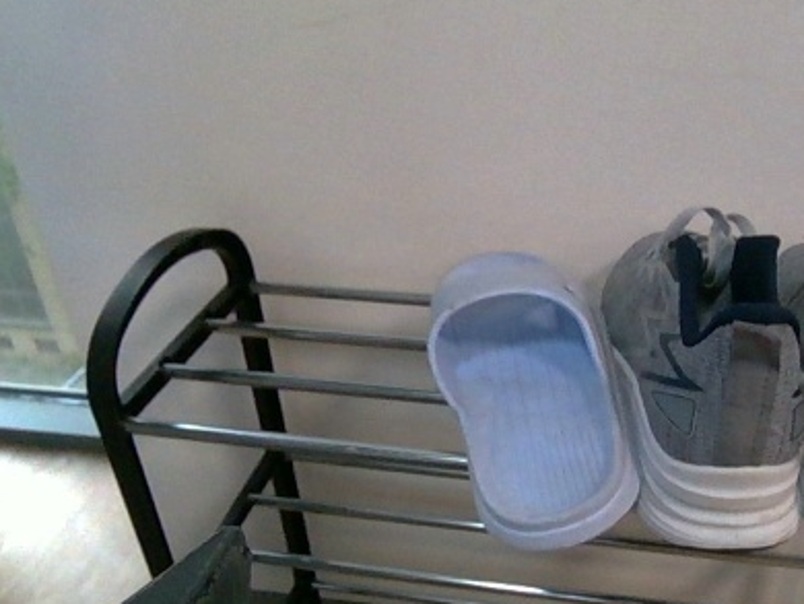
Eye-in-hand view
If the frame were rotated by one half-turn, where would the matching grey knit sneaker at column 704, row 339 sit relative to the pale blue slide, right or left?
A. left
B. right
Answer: A
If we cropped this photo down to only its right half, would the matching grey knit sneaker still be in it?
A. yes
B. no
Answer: A
